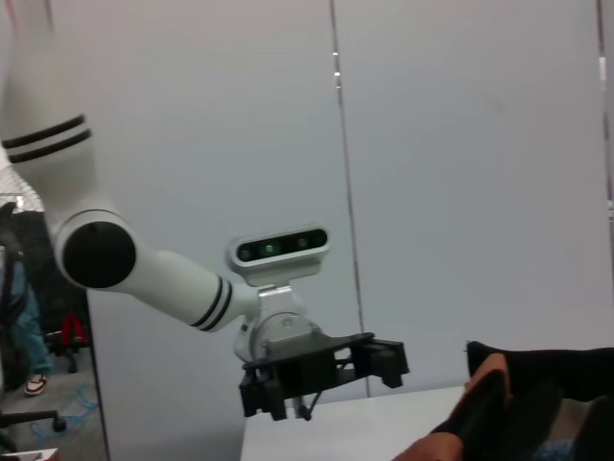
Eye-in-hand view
- real distance point (x=365, y=39) to point (x=460, y=66): 14.7 centimeters
- spatial distance point (x=219, y=106) to point (x=210, y=114): 1.8 centimeters
- estimated depth of point (x=460, y=66): 87.1 centimeters
- point (x=197, y=244) range from camera: 86.3 centimeters
- point (x=219, y=106) depth estimate: 84.9 centimeters
- point (x=113, y=79) ↔ point (x=197, y=244) distance: 26.3 centimeters
